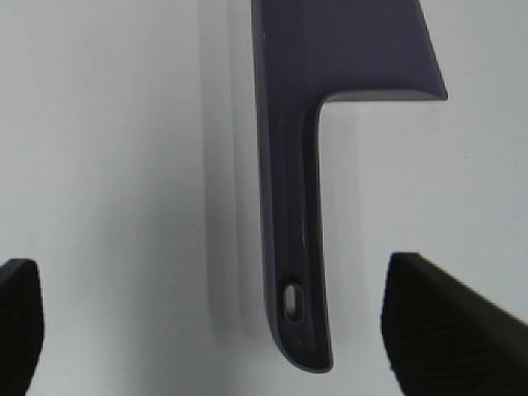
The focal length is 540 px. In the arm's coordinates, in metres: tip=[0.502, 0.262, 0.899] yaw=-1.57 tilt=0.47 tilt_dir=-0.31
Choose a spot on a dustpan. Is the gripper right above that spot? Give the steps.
Dustpan: pixel (333, 12)
Going straight down, the gripper lands at: (152, 235)
Gap right in the image ≈ 0.109 m
Gap up in the image ≈ 0.137 m
Image right, in the arm's axes = (cos(yaw), sin(yaw)) = (cos(-1.57), sin(-1.57)) = (0.001, -1.000)
Image up, in the arm's axes = (-sin(yaw), cos(yaw)) = (1.000, 0.001)
Move = gap right * image right + gap up * image up = 0.109 * (0.001, -1.000) + 0.137 * (1.000, 0.001) = (0.137, -0.109) m
Target = tip + move = (0.502, 0.262) + (0.137, -0.109) = (0.639, 0.153) m
Length of the move = sqrt(0.137^2 + (-0.109)^2) = 0.175 m
Lined up (within 0.02 m)? 0.175 >= 0.02, so no
